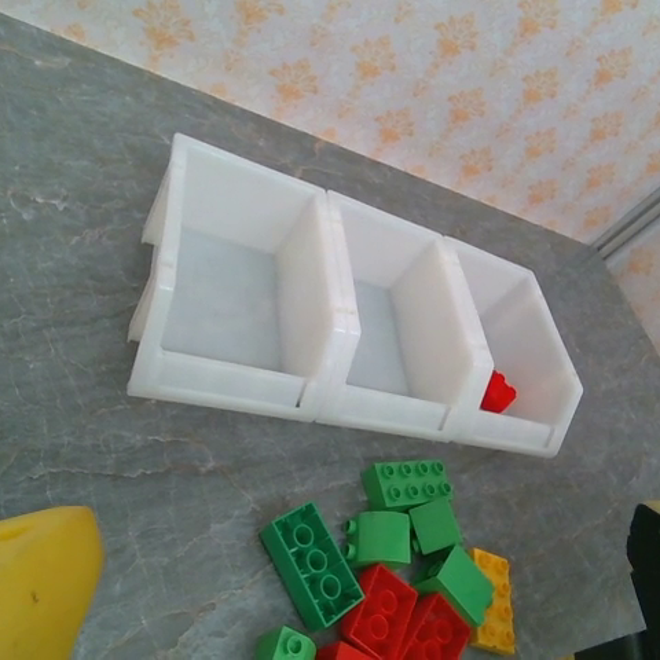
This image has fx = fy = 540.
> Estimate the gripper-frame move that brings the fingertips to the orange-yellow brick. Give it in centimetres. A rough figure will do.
Right by 9 centimeters / down by 27 centimeters / forward by 17 centimeters.
